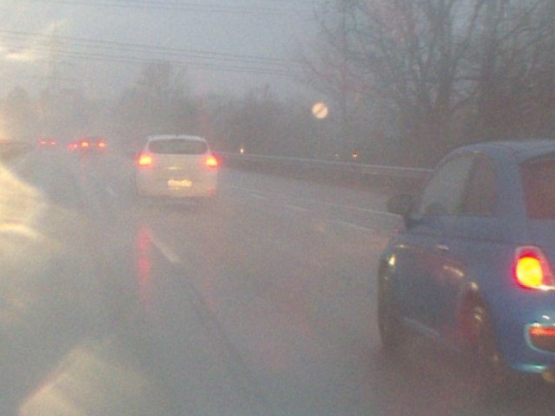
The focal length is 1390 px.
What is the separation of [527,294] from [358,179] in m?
47.9

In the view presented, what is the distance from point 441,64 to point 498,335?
2101 centimetres

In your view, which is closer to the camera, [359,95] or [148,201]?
[148,201]

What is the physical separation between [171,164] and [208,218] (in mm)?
1236

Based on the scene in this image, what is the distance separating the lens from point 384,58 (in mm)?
54524

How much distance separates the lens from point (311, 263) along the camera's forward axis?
2157 inches

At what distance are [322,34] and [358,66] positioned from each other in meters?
1.84

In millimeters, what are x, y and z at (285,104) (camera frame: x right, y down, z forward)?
(322, -3870, 54736)

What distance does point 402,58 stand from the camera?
54.4m

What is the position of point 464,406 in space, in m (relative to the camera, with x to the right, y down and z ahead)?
(0.89, 0.90, 6.93)

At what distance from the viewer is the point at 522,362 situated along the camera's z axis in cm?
758

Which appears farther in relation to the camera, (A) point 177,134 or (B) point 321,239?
(B) point 321,239

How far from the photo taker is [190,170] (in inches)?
1071

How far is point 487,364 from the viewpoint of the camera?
6.86 m

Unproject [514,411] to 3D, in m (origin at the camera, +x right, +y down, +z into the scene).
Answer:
(1.17, 0.96, 7.23)

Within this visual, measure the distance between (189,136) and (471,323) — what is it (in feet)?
68.0

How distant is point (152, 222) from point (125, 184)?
2.94 feet

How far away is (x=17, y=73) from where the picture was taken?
52628mm

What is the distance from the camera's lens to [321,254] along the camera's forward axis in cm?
5484

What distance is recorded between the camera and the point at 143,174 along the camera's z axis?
27.2m

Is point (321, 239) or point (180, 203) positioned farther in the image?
point (321, 239)
